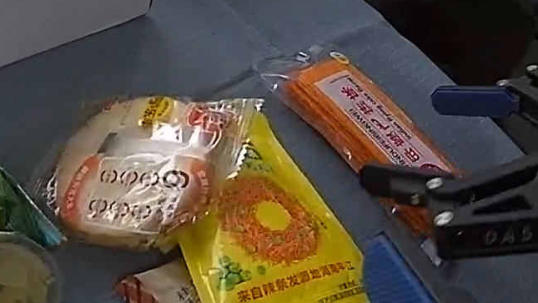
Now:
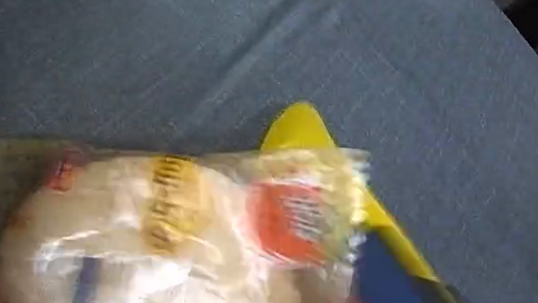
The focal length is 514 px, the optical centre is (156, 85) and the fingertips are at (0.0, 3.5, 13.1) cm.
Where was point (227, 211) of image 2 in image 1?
[180, 111]
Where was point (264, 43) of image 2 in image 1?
[243, 83]
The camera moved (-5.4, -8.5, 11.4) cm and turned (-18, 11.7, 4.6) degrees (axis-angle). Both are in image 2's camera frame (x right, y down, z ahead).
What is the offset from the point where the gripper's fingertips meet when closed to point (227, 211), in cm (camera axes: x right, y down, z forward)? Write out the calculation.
Same point in image 1: (180, 111)
Lens distortion: small
Without the rotation = (180, 111) rotated by (18, -11.7, -4.6) degrees = (68, -53)
Shift in y = -53 - 211 = -264 px
Pixels from centre = -53 - 85 = -138 px
Depth = (focal length × move down - pixels from centre × move ahead) / shift = (514 × (-8.5) - (-138) × 11.4) / (-264) = (-4369 - (-1573.2)) / (-264) = -2795.8 / (-264) = 10.6 cm
Right of the camera = (x - centre x) × depth / focal length = (227 - 156) × 10.6 / 514 = 1.5 cm
Down from the camera = (y - centre y) × depth / focal length = (211 - 85) × 10.6 / 514 = 2.6 cm
From the fingertips = (right, down, depth) - fingertips = (1.5, 2.6, 10.6) - (0.0, 3.5, 13.1) = (1.5, -0.9, -2.5) cm
Would the fingertips close on that exact spot? maybe
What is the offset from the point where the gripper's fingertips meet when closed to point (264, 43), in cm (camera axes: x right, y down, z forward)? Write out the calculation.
Same point in image 1: (243, 83)
Lens distortion: small
Without the rotation = (243, 83) rotated by (18, -11.7, -4.6) degrees = (131, -87)
Shift in x = 131 - 264 = -133 px
Pixels from centre = 131 - 156 = -25 px
Depth = (focal length × move right - pixels from centre × move ahead) / shift = (514 × (-5.4) - (-25) × 11.4) / (-133) = (-2775.6 - (-285)) / (-133) = -2490.6 / (-133) = 18.7 cm
Right of the camera = (x - centre x) × depth / focal length = (264 - 156) × 18.7 / 514 = 3.9 cm
Down from the camera = (y - centre y) × depth / focal length = (43 - 85) × 18.7 / 514 = -1.5 cm
From the fingertips = (right, down, depth) - fingertips = (3.9, -1.5, 18.7) - (0.0, 3.5, 13.1) = (3.9, -5.0, 5.6) cm
Would the fingertips close on that exact spot? no
